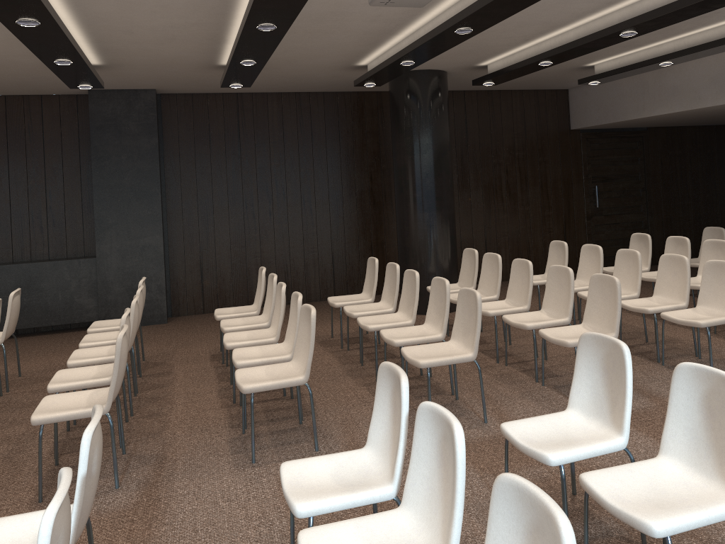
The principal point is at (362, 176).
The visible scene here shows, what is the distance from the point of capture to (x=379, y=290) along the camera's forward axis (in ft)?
31.5

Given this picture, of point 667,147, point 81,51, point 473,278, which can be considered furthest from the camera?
point 667,147

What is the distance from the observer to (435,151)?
8.00 metres

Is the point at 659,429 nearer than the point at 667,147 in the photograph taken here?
Yes

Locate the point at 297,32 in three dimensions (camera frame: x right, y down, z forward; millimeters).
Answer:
(-597, -1326, 5720)

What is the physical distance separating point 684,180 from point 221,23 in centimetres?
937

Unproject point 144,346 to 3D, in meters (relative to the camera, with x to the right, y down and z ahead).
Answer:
(-2.50, 1.95, 7.14)

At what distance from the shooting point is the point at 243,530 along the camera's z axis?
315 cm

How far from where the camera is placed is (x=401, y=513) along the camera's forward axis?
2.34 m

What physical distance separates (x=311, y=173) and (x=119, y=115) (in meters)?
2.80

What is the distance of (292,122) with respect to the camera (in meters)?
9.27

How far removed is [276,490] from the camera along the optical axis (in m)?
3.55

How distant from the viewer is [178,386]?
5.57 metres

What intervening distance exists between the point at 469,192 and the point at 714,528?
7.25 metres

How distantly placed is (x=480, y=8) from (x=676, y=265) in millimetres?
3297

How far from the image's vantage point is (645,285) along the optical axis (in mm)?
9203

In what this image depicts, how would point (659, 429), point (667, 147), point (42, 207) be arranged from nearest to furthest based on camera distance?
point (659, 429) < point (42, 207) < point (667, 147)

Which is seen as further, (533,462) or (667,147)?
(667,147)

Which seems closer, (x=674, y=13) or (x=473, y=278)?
(x=674, y=13)

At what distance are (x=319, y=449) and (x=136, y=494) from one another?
3.72 ft

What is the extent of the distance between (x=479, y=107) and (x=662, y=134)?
3642 mm

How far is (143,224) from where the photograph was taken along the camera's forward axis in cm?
827

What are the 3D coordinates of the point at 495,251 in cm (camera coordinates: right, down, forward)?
(217, 124, 1016)
